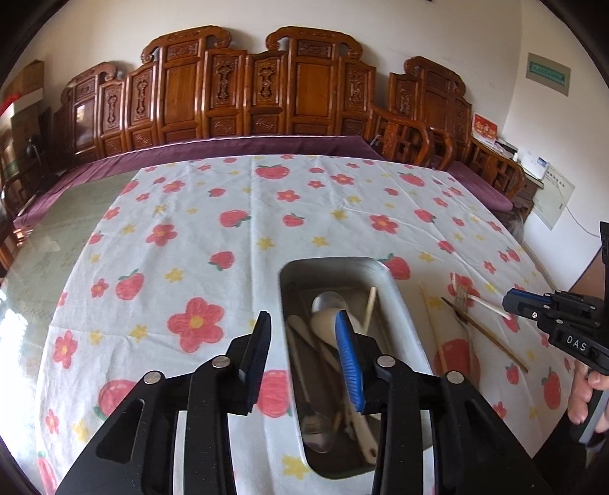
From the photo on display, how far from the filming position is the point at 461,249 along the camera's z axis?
15.10 inches

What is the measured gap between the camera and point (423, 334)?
0.829ft

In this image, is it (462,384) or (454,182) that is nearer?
(462,384)

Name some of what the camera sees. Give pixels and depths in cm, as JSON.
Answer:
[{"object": "white spoon", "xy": [324, 320], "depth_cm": 22.7}, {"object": "pale chopstick", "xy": [369, 308], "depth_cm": 25.5}, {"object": "metal tray", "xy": [331, 263], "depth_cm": 25.8}, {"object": "metal spoon", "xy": [329, 299], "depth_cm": 25.5}, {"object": "fork", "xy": [463, 291], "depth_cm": 30.5}, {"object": "brown chopstick", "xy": [487, 339], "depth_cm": 24.7}]

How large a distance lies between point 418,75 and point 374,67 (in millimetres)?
311

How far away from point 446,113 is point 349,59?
73.9 centimetres

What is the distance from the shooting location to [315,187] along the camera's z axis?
0.475 m

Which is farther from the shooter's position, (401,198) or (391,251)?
(401,198)

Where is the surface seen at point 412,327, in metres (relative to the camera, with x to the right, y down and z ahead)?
(0.104, 0.066, 0.201)

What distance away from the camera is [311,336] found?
24.4 cm

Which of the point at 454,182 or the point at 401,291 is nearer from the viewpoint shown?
the point at 401,291

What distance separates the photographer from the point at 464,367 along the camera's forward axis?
219mm

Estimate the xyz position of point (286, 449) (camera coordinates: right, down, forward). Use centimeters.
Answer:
(-1.6, 16.9, 15.7)

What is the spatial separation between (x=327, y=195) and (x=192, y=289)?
310mm

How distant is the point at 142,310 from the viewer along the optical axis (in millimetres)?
236

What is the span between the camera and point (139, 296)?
249 millimetres

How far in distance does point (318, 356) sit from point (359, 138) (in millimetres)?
1232

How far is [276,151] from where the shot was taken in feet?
2.927
